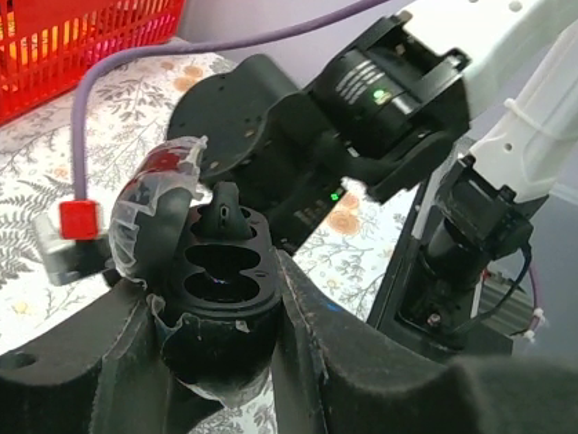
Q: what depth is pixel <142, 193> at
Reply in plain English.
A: The distance between the lens and pixel <142, 193> is 0.103 m.
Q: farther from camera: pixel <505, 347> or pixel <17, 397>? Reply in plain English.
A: Of the two, pixel <505, 347> and pixel <17, 397>, the farther is pixel <505, 347>.
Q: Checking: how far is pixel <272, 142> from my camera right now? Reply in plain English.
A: The depth of pixel <272, 142> is 0.252 m.
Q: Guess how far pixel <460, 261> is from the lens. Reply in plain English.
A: Measured from the camera, pixel <460, 261> is 0.571 m away.
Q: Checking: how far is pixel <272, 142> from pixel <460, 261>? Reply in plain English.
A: The vector from pixel <272, 142> to pixel <460, 261> has a length of 0.374 m.
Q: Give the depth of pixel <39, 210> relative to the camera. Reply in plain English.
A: The picture puts pixel <39, 210> at a depth of 0.521 m.
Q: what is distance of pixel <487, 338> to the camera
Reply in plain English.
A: The z-distance from the camera to pixel <487, 338> is 0.568 m.
